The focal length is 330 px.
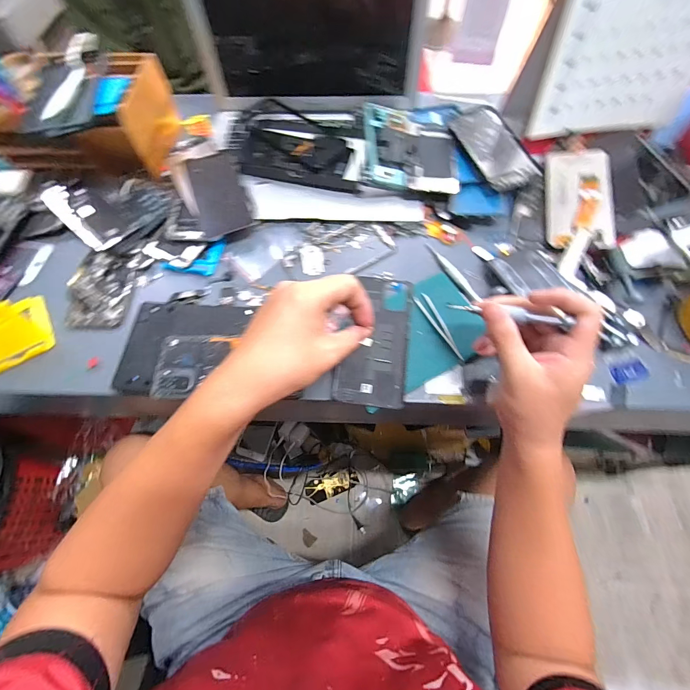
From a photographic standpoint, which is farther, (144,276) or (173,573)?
(173,573)

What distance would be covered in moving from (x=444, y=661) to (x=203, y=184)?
605 millimetres

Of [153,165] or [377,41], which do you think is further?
[377,41]

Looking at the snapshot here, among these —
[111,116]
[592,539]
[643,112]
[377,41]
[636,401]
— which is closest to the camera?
[636,401]

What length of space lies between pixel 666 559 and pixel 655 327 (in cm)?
91.8

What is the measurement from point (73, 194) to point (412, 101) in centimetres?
51.5

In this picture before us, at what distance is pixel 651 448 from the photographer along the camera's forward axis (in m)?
0.680

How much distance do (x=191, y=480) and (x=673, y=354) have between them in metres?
0.507

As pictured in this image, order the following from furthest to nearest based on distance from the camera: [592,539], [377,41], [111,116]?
[592,539], [377,41], [111,116]

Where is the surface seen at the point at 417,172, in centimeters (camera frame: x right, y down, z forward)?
(10.1, -24.1, 46.8)

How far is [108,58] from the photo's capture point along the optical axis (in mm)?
440

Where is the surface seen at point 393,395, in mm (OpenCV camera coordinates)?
(50, 52, 345)

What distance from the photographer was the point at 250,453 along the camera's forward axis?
0.823m

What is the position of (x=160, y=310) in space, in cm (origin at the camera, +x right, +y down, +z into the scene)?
(-22.2, -4.2, 40.1)

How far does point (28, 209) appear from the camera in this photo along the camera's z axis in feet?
1.503

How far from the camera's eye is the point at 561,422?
29.6 centimetres

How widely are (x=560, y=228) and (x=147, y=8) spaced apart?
0.985 meters

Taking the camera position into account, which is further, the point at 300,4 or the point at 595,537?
the point at 595,537

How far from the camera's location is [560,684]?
285 millimetres

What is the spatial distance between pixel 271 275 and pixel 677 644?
1271 millimetres

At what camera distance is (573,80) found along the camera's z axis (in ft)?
1.414

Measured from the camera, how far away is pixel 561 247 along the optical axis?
410 millimetres

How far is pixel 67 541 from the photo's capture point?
0.910 feet
